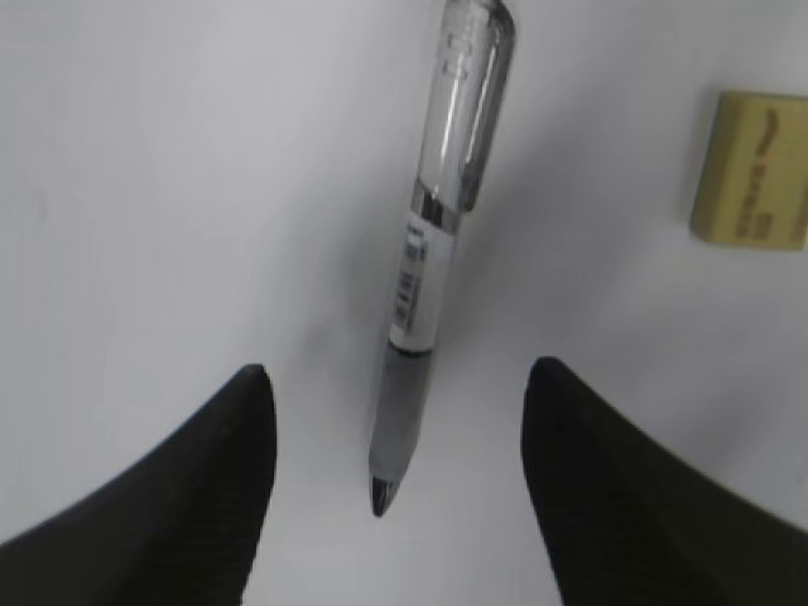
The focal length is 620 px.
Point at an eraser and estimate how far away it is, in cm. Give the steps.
Pixel: (750, 167)
Endpoints: (747, 248), (759, 92)
Size in pixels = √((759 − 747)² + (248 − 92)²) = 156 px
Physical size ≈ 3.2 cm
Depth = focal length × physical size ÷ size in pixels = 620 × 3.2 ÷ 156 = 12.7 cm
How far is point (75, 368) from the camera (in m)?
0.16
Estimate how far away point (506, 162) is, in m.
0.14
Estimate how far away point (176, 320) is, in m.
0.16
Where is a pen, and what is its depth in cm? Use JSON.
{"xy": [429, 265], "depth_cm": 14.1}
